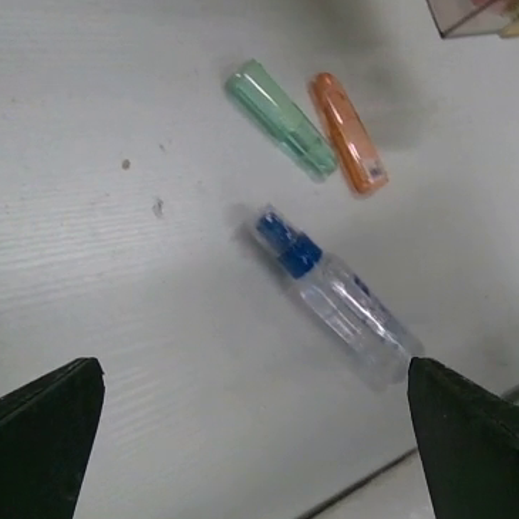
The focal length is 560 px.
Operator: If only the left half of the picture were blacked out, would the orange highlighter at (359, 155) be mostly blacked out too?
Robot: no
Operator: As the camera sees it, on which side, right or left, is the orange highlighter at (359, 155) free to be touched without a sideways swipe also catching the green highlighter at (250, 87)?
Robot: right
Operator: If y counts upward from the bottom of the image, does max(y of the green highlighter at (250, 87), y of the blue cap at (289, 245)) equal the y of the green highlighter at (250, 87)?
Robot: yes
